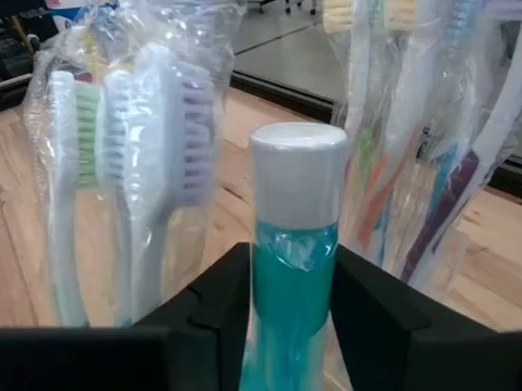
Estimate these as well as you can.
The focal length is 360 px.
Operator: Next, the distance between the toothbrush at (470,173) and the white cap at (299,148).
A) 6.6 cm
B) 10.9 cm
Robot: A) 6.6 cm
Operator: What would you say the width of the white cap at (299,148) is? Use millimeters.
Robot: 20 mm.
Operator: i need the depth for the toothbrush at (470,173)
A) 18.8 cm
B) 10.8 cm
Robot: B) 10.8 cm
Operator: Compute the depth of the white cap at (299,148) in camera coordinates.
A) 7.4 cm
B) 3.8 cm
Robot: A) 7.4 cm
